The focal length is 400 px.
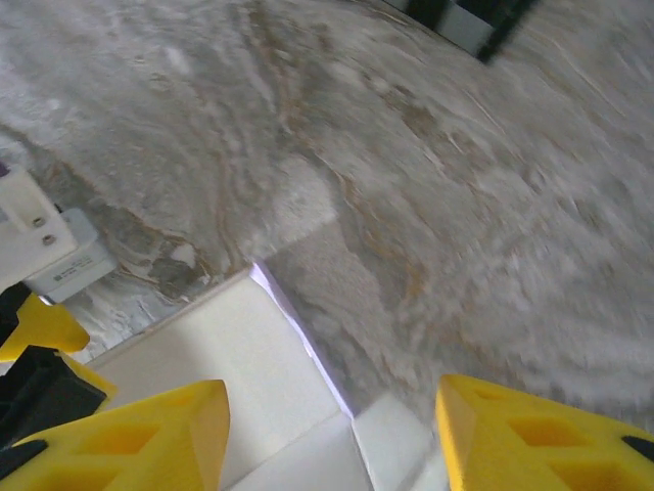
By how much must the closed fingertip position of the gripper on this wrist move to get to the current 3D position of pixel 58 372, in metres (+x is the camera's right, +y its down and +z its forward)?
(-0.142, 0.031, 0.113)

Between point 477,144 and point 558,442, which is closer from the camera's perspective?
point 558,442

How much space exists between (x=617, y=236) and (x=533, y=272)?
90mm

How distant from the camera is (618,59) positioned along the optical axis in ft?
1.283

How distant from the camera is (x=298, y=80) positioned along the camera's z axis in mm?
367

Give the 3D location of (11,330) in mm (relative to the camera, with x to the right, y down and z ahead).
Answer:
(-167, 45, 209)

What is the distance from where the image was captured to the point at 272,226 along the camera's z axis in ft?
1.139

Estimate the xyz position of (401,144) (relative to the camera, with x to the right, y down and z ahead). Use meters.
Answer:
(0.066, -0.092, 0.365)

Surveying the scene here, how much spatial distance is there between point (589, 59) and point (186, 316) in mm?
450

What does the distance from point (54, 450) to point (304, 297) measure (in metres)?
0.280

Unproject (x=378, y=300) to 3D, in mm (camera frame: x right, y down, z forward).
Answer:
(43, 47, 344)

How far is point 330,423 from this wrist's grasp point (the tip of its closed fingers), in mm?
259

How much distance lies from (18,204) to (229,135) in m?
0.185

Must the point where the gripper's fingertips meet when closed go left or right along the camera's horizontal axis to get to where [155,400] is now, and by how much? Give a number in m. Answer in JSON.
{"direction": "left", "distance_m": 0.036}

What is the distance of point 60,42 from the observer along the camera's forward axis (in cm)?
35.7

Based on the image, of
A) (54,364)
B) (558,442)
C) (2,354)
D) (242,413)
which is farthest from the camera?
(242,413)

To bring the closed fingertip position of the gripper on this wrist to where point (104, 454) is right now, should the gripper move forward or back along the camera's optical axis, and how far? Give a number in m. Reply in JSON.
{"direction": "back", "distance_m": 0.033}

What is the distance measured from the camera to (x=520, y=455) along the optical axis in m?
0.059

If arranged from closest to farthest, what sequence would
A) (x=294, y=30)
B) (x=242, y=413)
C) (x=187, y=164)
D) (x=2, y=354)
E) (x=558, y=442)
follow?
(x=558, y=442) < (x=2, y=354) < (x=242, y=413) < (x=187, y=164) < (x=294, y=30)

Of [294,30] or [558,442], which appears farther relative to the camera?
[294,30]

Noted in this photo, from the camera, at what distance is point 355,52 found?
0.374 metres

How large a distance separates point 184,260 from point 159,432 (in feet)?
0.942

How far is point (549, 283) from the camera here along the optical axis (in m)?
0.356

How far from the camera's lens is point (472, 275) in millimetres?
352

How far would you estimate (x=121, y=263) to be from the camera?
1.098ft

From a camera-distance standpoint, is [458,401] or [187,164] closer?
[458,401]

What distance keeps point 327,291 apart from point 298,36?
9.41 inches
